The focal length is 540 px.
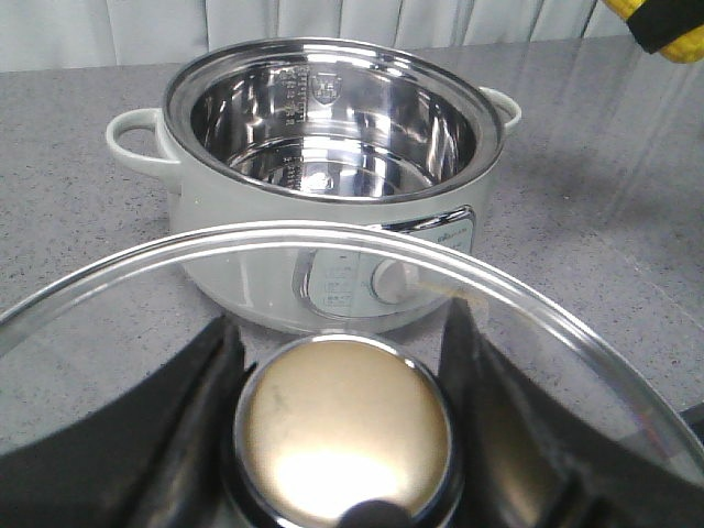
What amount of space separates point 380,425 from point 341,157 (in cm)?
40.8

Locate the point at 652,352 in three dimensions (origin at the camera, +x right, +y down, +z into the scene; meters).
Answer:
(0.227, 0.085, 0.411)

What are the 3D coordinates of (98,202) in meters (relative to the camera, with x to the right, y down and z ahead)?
(-0.226, -0.033, 0.481)

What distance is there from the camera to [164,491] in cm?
7.3

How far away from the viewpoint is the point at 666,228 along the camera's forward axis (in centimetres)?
54.1

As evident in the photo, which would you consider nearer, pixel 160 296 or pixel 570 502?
pixel 570 502

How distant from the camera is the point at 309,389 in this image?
0.10 m

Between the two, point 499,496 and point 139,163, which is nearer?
point 499,496

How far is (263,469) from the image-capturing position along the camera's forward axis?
8.8cm

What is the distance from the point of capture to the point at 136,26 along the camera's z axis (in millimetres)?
670

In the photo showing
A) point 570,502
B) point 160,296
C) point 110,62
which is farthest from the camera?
point 110,62

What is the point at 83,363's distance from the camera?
0.35 m

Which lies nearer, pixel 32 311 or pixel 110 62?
pixel 32 311

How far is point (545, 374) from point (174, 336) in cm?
25.8

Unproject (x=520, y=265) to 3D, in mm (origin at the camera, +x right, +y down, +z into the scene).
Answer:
(147, 23, 473)

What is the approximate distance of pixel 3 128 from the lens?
0.56 meters

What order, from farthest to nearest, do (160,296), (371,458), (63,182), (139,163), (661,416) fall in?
(63,182)
(160,296)
(139,163)
(661,416)
(371,458)

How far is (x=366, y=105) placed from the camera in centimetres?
47.6

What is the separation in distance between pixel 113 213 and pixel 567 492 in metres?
0.47

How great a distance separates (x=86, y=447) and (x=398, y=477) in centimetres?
4.7

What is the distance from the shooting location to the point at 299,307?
0.34m

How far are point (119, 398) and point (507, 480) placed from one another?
5.9cm

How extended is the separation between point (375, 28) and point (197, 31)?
0.855 ft
